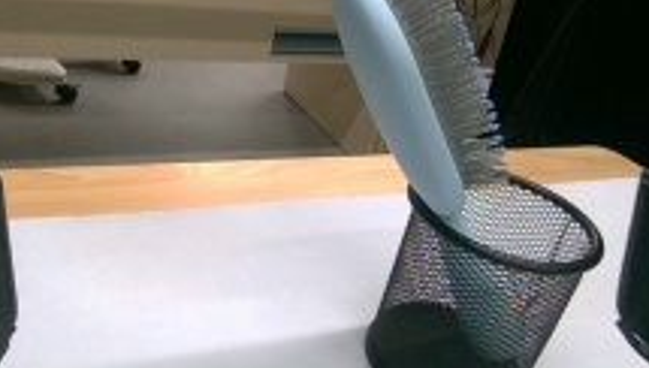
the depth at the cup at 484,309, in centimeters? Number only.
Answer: 29.9
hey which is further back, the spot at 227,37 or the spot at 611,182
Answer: spot at 227,37
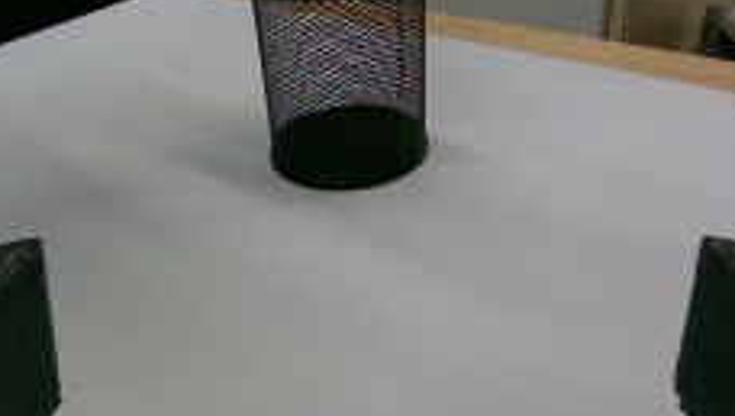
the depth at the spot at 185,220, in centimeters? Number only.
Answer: 32.6
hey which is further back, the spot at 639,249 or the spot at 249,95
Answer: spot at 249,95
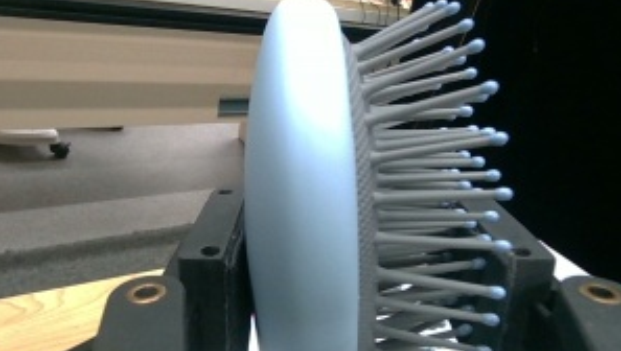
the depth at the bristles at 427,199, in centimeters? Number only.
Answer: 8.7
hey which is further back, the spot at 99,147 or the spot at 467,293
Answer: spot at 99,147
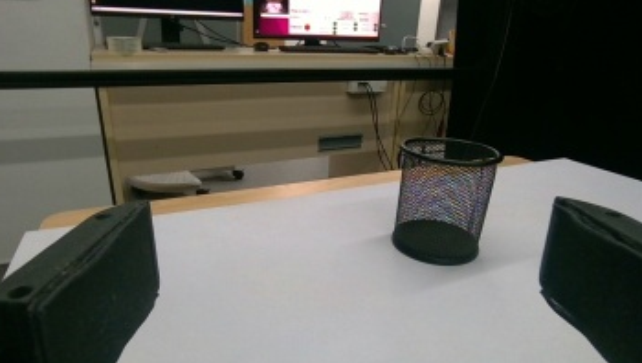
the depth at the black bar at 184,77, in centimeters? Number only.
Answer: 107.0
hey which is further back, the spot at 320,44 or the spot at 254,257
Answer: spot at 320,44
